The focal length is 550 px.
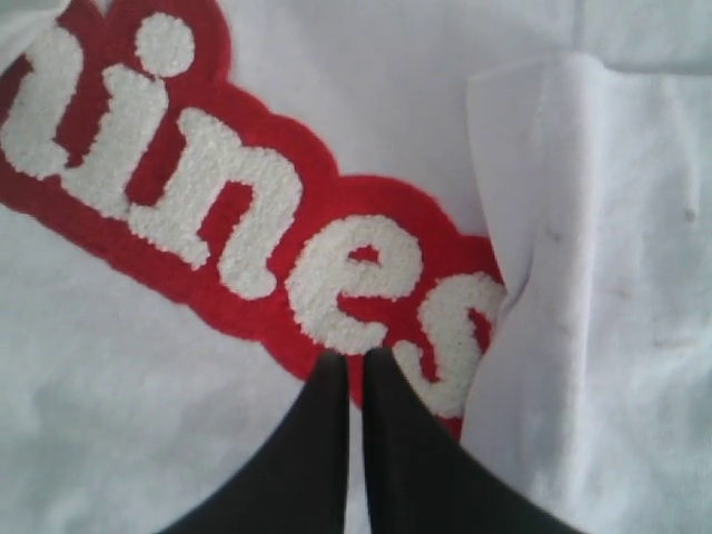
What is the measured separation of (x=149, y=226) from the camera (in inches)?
6.69

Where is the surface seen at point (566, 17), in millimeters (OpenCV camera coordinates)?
(58, -62, 152)

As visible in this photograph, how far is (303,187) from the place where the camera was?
164 mm

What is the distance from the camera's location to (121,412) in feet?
0.578

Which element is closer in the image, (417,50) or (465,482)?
(465,482)

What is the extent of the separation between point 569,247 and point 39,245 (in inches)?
6.17

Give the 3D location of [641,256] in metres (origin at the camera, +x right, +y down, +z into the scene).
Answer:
(0.078, 0.004, 0.150)

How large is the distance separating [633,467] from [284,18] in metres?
0.161

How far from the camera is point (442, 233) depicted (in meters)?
0.162

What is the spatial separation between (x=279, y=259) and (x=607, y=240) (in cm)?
9.3

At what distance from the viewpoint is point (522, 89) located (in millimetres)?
136

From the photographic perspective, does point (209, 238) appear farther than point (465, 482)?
Yes

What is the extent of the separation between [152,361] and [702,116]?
0.575 feet

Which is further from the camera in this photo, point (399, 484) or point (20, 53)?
point (20, 53)

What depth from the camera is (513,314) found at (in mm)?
150

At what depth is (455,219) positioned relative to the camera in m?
0.161

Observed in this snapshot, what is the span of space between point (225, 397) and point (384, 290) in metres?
0.061

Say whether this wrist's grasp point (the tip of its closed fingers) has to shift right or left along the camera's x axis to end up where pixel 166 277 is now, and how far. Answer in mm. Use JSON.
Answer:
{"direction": "left", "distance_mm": 60}

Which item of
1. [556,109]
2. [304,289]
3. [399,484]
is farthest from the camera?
[304,289]

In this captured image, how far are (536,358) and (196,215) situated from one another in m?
0.106

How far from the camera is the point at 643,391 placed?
151 mm

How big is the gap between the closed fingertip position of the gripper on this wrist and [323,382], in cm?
2.3

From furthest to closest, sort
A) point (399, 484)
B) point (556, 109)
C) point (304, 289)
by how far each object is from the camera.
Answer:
1. point (304, 289)
2. point (556, 109)
3. point (399, 484)

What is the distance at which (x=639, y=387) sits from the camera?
0.151 metres

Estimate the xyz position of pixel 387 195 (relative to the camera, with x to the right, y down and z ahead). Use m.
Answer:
(0.010, -0.014, 0.162)

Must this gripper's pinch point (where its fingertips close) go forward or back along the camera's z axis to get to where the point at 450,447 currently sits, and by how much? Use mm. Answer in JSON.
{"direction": "back", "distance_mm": 41}

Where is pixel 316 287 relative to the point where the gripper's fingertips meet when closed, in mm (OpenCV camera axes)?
(-13, -20, 47)
